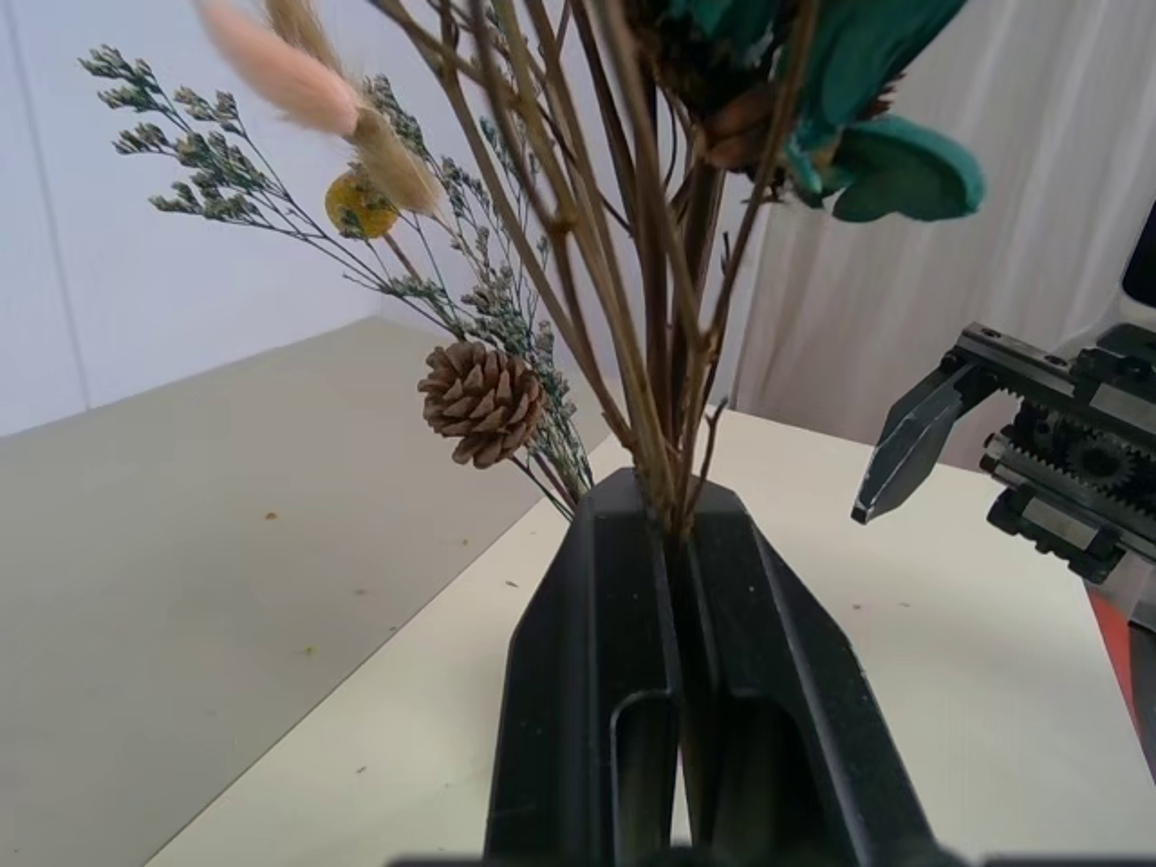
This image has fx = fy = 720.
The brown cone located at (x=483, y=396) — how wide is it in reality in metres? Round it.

Best guess: 0.03 metres.

